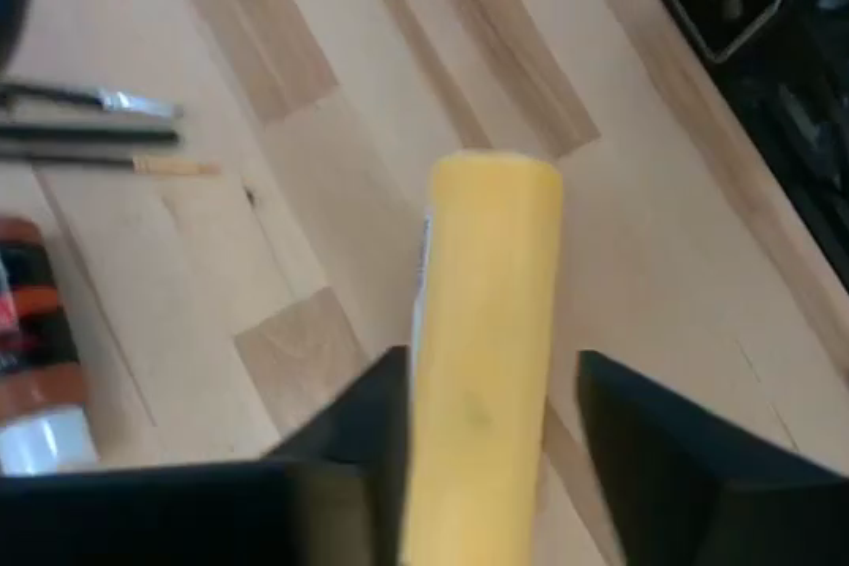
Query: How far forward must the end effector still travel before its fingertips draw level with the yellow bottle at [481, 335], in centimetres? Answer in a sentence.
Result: Moving straight along its axis, the tool tip reaches the level of the yellow bottle at [481, 335] after 5.1 cm.
